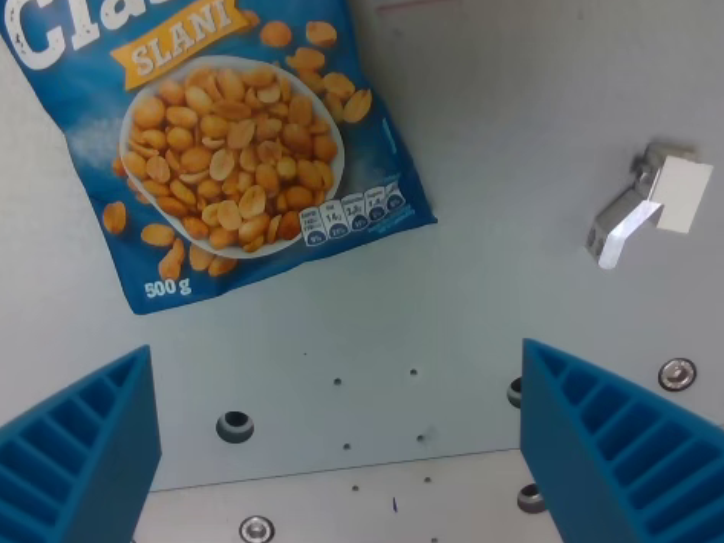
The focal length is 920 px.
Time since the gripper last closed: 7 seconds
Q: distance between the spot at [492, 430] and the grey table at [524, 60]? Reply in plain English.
The 3D distance between the spot at [492, 430] and the grey table at [524, 60] comes to 17.5 cm.
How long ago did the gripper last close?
7 seconds ago
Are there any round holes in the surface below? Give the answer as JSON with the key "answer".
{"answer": "yes"}
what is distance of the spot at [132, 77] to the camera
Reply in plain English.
From where the picture was taken, the spot at [132, 77] is about 35.0 cm away.
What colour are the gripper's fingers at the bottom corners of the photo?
The gripper's fingers are blue.
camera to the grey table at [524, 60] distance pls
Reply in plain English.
The camera sees the grey table at [524, 60] at a depth of 38.5 cm.
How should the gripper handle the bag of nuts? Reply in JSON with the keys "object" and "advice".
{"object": "bag of nuts", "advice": "Grip it gently but securely, since the bag is flexible and its contents can shift, and avoid squeezing hard enough to burst it."}
